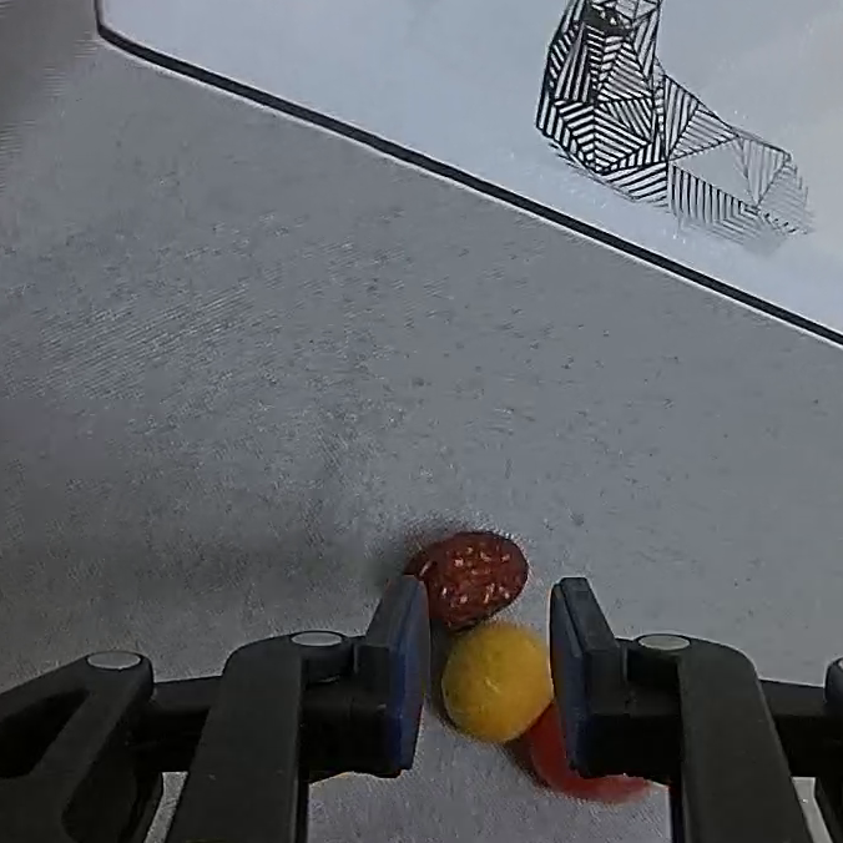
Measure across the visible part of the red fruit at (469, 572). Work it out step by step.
True span ~ 2.2 cm
Edge pixels: (451, 535), (491, 615)
Apparent span = sqrt((491 - 451)**2 + (615 - 535)**2) = 89 px
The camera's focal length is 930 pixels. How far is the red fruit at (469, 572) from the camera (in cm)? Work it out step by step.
Depth = focal length * true span / apparent span = 930 * 2.2 / 89 = 23.0 cm
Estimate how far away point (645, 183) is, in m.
0.332
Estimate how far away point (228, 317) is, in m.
0.239
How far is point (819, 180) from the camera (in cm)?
37.1
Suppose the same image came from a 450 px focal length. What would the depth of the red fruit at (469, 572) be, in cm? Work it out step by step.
Depth = focal length * true span / apparent span = 450 * 2.2 / 89 = 11.1 cm
